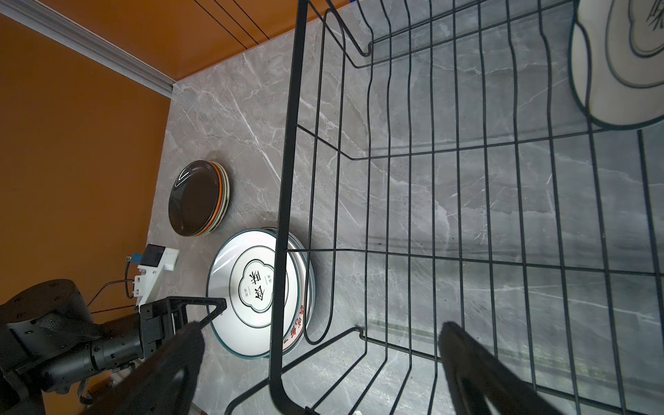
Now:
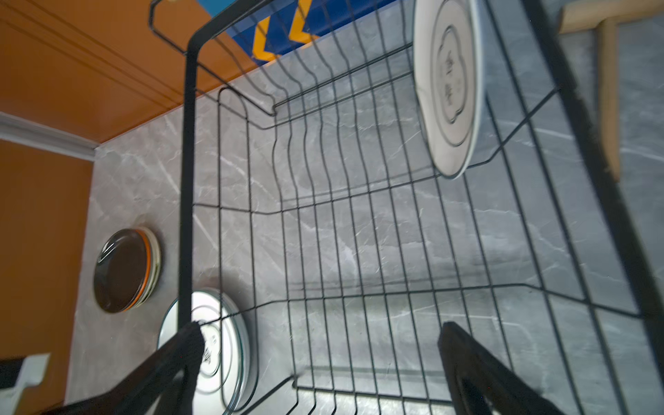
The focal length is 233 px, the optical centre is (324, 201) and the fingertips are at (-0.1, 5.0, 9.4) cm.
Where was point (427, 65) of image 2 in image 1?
out of view
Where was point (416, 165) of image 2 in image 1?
[553, 121]
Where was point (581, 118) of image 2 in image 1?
out of view
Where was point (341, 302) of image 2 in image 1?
[430, 262]
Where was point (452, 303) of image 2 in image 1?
[578, 288]
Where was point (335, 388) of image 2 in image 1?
[412, 349]
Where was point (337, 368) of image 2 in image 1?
[413, 330]
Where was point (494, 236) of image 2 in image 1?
[658, 217]
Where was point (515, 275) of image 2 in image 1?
out of view
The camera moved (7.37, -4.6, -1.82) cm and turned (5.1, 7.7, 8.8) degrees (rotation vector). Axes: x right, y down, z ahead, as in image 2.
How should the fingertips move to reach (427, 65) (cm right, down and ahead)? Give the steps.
In image 1: out of view, so can't triangulate
Estimated depth ≈ 23.0 cm
Right of the camera ≈ 10.3 cm
Down from the camera ≈ -12.5 cm
Offset = (right, down, depth) − fingertips = (10.3, -12.5, 23.0) − (-0.1, 5.0, 9.4) = (10.4, -17.5, 13.6) cm
Would the fingertips close on that exact spot? no
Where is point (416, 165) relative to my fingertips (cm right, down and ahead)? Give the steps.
In image 1: (553, 121)
Lens distortion: small
Corrected for the turn = (553, 121) rotated by (-5.1, -7.7, -8.8) degrees = (482, 123)
Parallax in x = 482 − 416 = 66 px
Pixels from centre = 482 − 324 = 158 px
Depth = (focal length × move right − pixels from centre × move ahead) ÷ parallax = (233 × 7.37 − 158 × (-1.82)) ÷ 66 = (1717.21 − (-287.56)) ÷ 66 = 2004.77 ÷ 66 = 30.4 cm
Right of the camera ≈ 12.1 cm
Down from the camera ≈ -4.3 cm
Offset = (right, down, depth) − fingertips = (12.1, -4.3, 30.4) − (-0.1, 5.0, 9.4) = (12.2, -9.3, 21.0) cm
Would the fingertips close on that exact spot? no
